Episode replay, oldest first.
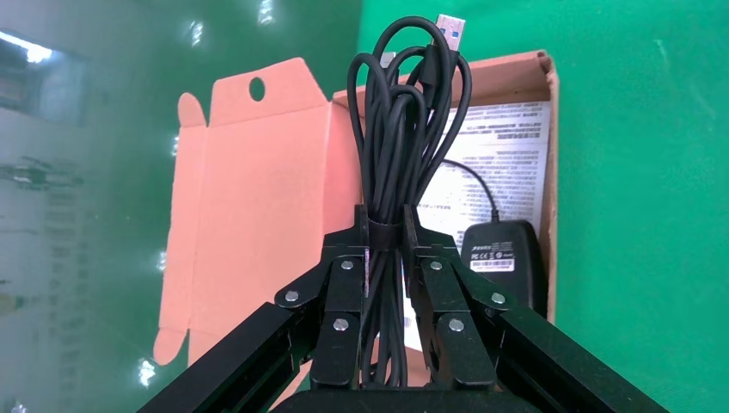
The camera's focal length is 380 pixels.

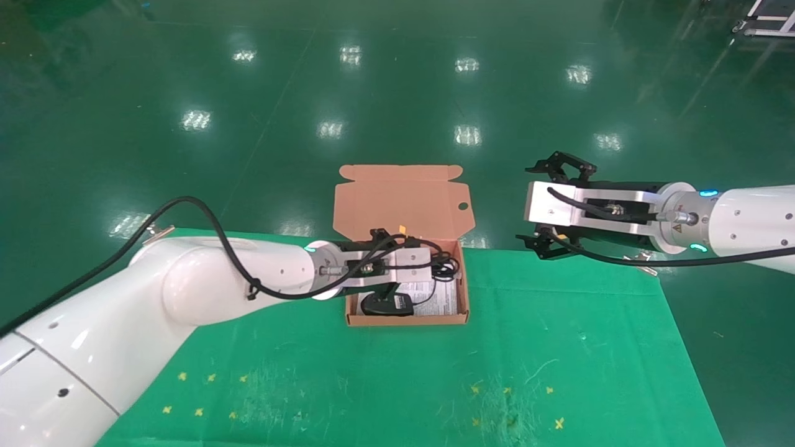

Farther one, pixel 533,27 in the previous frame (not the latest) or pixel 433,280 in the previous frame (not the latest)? pixel 533,27 in the previous frame (not the latest)
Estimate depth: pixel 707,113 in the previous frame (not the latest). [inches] approx. 8 inches
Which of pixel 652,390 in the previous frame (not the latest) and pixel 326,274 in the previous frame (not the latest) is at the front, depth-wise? pixel 326,274 in the previous frame (not the latest)
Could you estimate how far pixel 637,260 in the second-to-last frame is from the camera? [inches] approx. 9 inches
